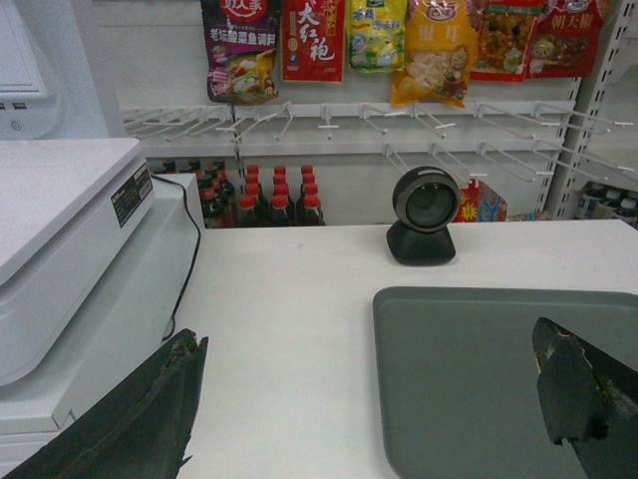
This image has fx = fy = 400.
- How far should you strafe to line up with the tray?
Options: 4.4 inches to the right | 4.4 inches to the left
- 4.4 inches to the right
- What's the approach distance from the fingertips to the tray?
Options: 14.7 inches | 22.6 inches | 9.5 inches | 6.1 inches
- 6.1 inches
- Which one, up or down in the camera frame, makes the tool point straight at the tray?
Options: down | up
- down
